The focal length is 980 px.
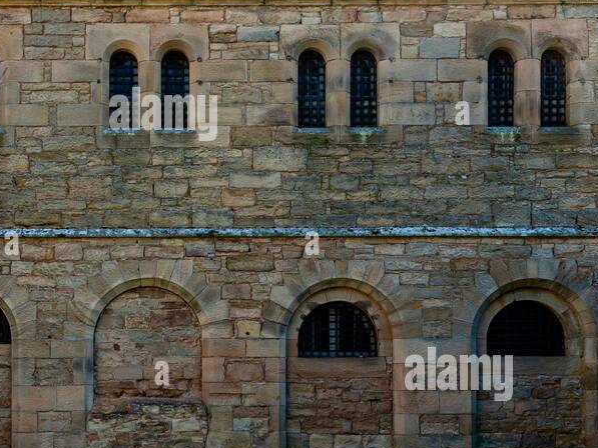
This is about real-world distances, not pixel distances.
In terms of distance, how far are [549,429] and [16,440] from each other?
798 centimetres

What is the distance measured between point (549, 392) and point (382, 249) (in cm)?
332

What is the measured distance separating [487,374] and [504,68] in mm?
4765

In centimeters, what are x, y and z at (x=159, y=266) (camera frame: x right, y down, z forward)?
(-210, 65, 1471)

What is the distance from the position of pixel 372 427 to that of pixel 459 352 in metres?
1.73

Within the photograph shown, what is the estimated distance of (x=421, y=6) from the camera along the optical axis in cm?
1550

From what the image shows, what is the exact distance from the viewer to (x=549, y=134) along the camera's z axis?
1571 cm

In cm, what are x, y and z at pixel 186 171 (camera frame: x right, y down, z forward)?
(-171, -80, 1489)

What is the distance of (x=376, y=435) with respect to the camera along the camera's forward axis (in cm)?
1524

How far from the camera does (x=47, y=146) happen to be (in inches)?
574

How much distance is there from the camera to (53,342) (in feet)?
47.5

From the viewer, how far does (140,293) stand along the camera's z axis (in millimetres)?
14830

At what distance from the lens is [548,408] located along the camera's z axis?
15.6 m

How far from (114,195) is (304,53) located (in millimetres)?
3744

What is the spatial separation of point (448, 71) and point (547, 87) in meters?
1.68

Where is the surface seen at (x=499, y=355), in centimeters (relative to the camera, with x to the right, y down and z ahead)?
(299, 198, 1563)

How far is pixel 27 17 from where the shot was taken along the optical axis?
14618 millimetres

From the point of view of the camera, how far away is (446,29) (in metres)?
15.5
